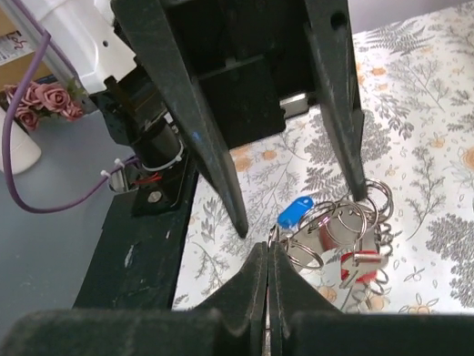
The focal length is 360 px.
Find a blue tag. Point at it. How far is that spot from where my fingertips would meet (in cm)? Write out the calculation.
Where the fingertips would meet: pixel (269, 251), depth ≈ 14.9 cm
Blue tag: pixel (288, 218), depth ≈ 38.2 cm
Forward = object depth − fingertip depth = 38.2 − 14.9 = 23.3 cm
Right of the fingertips ≈ 1.9 cm
Down from the fingertips ≈ -0.4 cm
Distance = √(forward² + right² + down²) = √(23.3² + 1.9² + (-0.4)²) = 23.4 cm
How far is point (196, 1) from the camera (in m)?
0.17
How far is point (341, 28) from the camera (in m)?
0.16
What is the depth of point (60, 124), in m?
0.75
